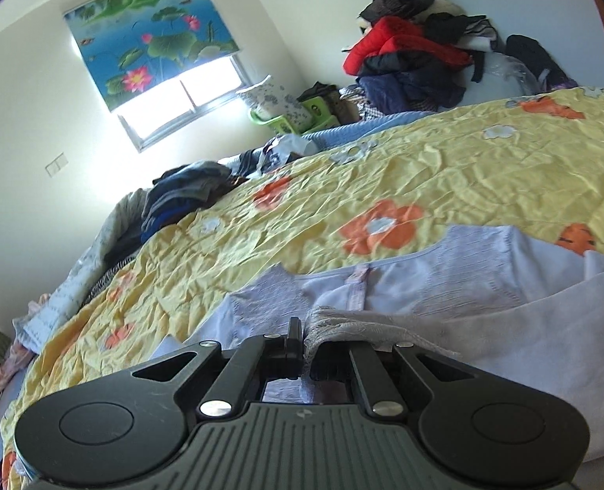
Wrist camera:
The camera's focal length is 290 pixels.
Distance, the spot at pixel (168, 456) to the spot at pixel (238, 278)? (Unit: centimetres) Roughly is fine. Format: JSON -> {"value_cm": 33}
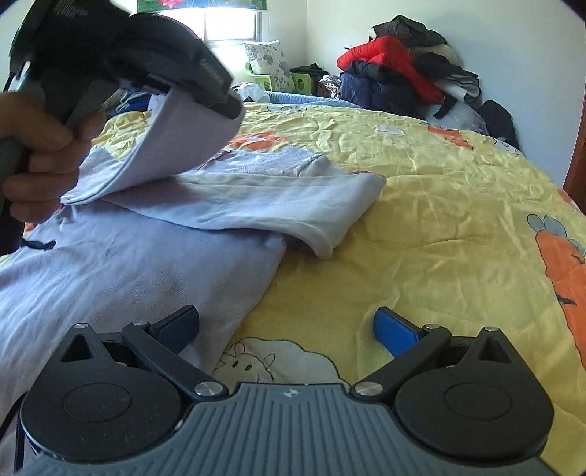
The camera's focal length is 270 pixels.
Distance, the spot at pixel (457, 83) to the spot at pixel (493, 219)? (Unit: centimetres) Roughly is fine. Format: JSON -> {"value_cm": 159}
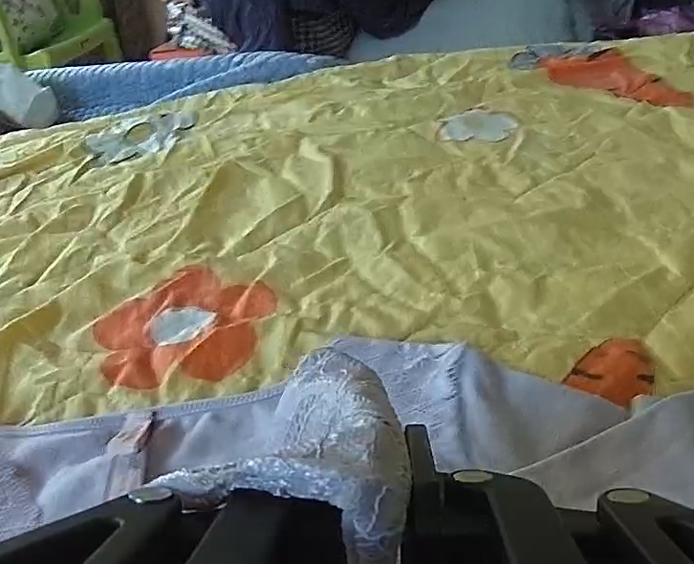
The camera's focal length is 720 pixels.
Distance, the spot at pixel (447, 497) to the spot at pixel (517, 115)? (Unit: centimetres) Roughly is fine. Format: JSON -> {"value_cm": 48}
